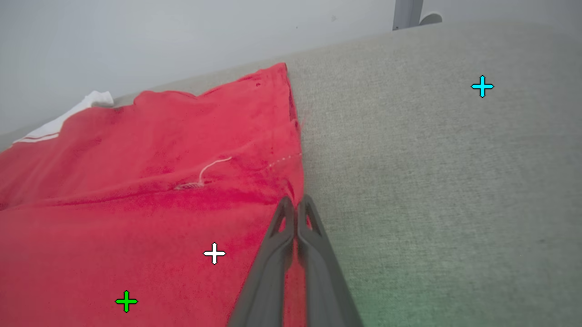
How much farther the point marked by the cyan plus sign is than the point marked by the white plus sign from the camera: 39 mm.
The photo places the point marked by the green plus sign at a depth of 144 mm.
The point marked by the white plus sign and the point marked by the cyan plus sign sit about 250 mm from each other.
